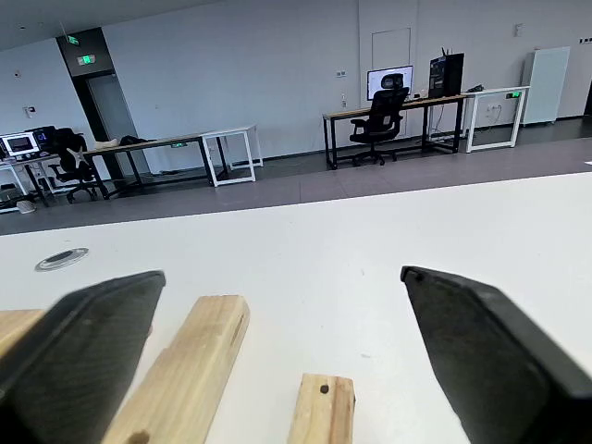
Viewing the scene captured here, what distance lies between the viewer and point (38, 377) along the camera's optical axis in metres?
0.046

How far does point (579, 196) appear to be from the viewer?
0.340 m

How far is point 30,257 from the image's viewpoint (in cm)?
40.9

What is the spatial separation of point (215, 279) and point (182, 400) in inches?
6.21

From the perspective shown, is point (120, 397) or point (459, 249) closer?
point (120, 397)

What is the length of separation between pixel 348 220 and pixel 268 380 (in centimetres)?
24.3

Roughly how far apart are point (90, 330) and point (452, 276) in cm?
8.9

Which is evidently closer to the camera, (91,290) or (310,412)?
(91,290)

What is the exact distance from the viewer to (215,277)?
0.957 feet

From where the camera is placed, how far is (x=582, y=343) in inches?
6.67

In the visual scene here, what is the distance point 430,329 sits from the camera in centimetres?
8.3

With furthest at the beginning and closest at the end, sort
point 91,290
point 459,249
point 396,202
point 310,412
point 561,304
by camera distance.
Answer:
1. point 396,202
2. point 459,249
3. point 561,304
4. point 310,412
5. point 91,290

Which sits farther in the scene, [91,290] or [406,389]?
[406,389]

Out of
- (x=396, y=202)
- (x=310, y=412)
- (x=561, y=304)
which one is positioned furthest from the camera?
(x=396, y=202)

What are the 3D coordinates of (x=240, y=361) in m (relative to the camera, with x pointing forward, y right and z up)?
(0.191, -0.035, -0.080)

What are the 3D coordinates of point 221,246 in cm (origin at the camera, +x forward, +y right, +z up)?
(35.3, -9.0, -0.5)

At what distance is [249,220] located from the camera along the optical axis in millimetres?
417

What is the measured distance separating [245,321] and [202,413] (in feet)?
0.246

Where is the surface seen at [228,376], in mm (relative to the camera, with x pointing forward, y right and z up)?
(176, -41, -83)

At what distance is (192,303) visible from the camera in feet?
0.848

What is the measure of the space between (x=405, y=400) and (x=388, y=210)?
276mm

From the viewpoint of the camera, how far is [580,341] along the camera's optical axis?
171 mm

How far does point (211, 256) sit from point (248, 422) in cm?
21.2
